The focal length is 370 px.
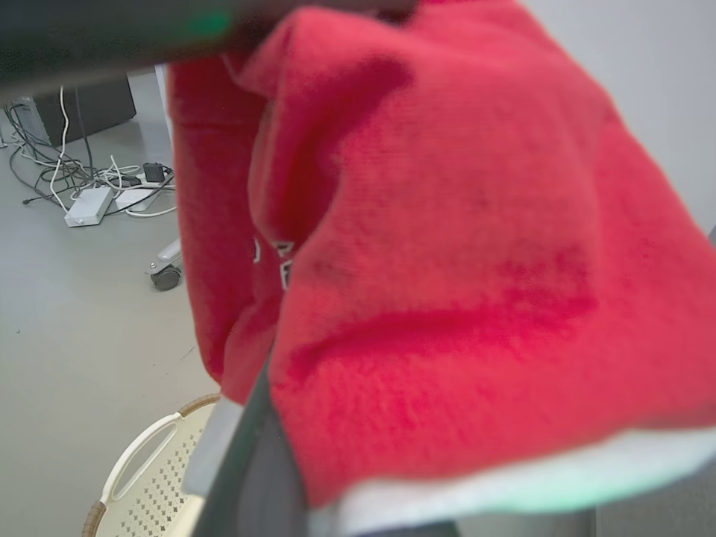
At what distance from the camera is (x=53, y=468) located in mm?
499

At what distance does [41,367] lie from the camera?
0.636 m

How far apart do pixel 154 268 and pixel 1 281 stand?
421 millimetres

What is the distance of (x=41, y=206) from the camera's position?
3.575 feet

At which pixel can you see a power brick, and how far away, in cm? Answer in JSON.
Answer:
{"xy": [89, 206], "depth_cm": 106.7}

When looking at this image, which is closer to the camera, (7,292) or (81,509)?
(81,509)

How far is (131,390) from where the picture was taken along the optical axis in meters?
0.616

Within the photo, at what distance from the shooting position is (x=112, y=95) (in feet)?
5.769

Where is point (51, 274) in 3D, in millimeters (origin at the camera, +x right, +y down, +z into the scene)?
(-773, 16, 840)

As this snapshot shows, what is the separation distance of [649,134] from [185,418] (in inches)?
28.35

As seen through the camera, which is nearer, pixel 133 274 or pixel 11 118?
pixel 133 274

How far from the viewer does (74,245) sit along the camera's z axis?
0.945 metres

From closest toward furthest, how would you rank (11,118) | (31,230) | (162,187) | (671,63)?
(671,63)
(31,230)
(162,187)
(11,118)

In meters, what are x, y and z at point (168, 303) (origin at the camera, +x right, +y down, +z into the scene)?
(-0.434, 0.081, 0.792)

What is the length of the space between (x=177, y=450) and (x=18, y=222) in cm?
107.3

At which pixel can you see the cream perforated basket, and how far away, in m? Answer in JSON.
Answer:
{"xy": [152, 476], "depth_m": 0.409}

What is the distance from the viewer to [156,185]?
1.203 meters

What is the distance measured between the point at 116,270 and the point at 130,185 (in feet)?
1.575

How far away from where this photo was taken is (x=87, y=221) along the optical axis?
1.025m
